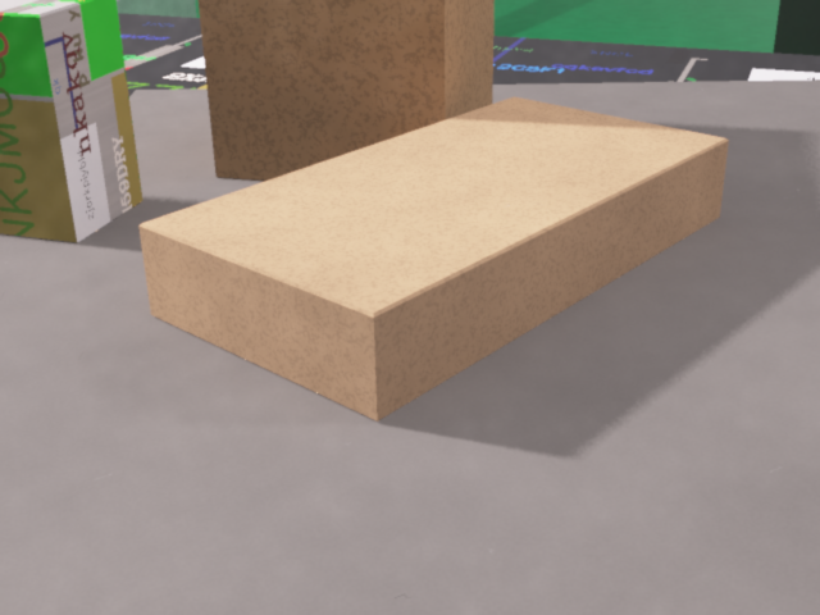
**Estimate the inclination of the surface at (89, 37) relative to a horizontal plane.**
about 90 deg

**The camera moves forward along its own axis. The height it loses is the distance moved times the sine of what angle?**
about 26 deg

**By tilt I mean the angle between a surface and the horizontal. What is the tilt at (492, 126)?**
about 0 deg

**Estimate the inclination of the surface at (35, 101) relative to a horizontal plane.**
about 90 deg

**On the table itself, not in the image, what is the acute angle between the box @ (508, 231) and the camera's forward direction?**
about 42 deg

